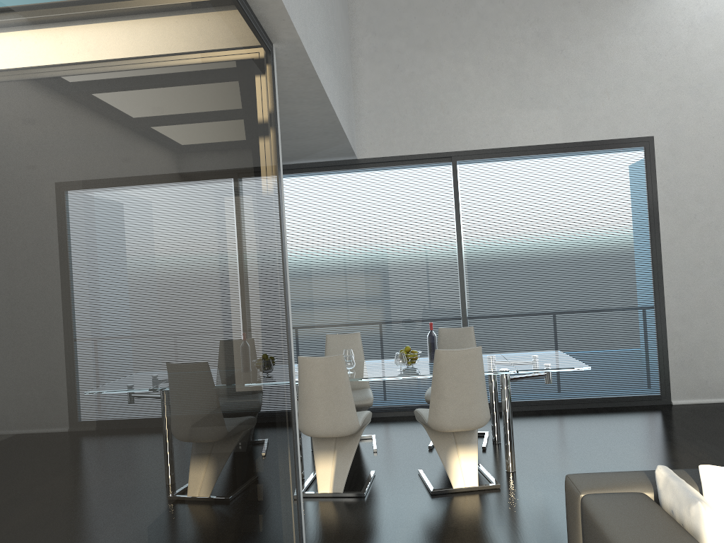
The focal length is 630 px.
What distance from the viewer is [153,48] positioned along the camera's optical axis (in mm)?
1671

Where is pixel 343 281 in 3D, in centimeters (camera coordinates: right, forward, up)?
(-19, 658, -10)

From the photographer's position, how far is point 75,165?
48.7 inches

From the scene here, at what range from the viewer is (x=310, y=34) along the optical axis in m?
3.59

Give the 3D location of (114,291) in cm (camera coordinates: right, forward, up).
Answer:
(-54, 136, -4)

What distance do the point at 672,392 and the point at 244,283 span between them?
5.38 metres

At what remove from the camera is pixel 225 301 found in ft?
7.09

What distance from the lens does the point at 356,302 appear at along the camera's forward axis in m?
6.55

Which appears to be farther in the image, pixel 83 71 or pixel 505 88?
pixel 505 88

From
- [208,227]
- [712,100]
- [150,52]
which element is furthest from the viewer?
[712,100]

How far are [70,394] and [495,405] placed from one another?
4.50 m

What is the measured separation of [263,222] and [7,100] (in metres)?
1.77

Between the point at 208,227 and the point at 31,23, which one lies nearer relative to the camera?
the point at 31,23

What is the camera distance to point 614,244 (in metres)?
6.34

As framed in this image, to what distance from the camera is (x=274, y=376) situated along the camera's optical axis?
2832mm

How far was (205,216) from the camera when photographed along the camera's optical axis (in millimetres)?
2007

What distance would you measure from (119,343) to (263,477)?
134 centimetres

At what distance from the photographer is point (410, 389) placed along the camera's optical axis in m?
6.50

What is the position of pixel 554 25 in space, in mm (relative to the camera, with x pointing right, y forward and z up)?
(1965, 6394, 2513)

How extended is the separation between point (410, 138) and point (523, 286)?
1.92 m

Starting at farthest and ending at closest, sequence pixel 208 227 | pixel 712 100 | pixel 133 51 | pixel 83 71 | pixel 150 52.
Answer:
pixel 712 100
pixel 208 227
pixel 150 52
pixel 133 51
pixel 83 71

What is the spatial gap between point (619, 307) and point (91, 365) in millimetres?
5976
